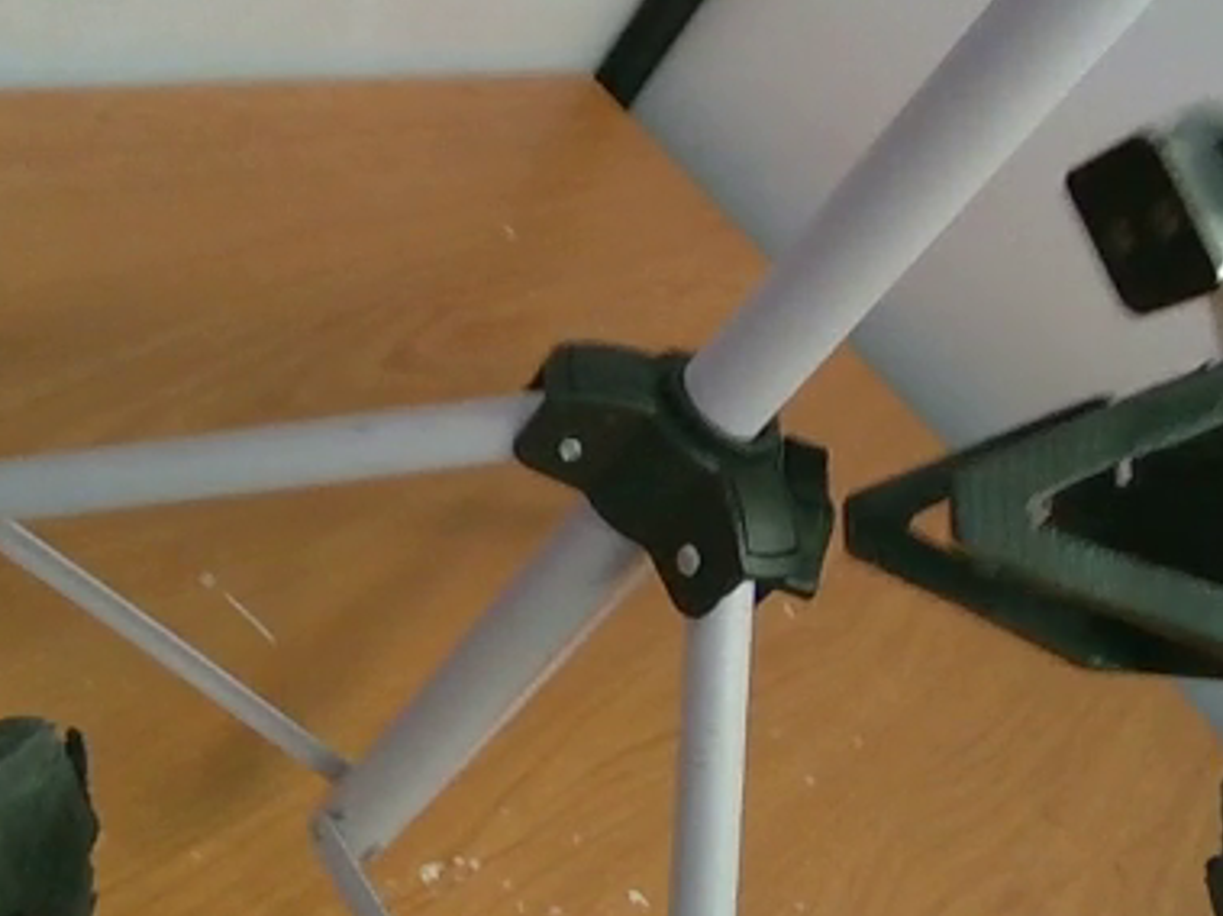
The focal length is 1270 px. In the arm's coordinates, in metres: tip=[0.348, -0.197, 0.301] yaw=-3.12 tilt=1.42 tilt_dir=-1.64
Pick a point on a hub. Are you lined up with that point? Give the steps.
Hub: at (676, 478)
Spot straight below the gripper: below the picture
Error right in the picture ≈ 0.044 m
Error up in the picture ≈ 0.124 m
Picture right, in the arm's axes = (cos(yaw), sin(yaw)) = (cos(-3.12), sin(-3.12)) = (-1.000, -0.022)
Picture up, in the arm's axes = (-sin(yaw), cos(yaw)) = (0.022, -1.000)
Move = error right * picture right + error up * picture up = 0.044 * (-1.000, -0.022) + 0.124 * (0.022, -1.000) = (-0.041, -0.125) m
Goal = tip + move = (0.348, -0.197) + (-0.041, -0.125) = (0.307, -0.322) m
Length of the move = sqrt((-0.041)^2 + (-0.125)^2) = 0.132 m
Lined up (within 0.02 m)? 0.132 >= 0.02, so no
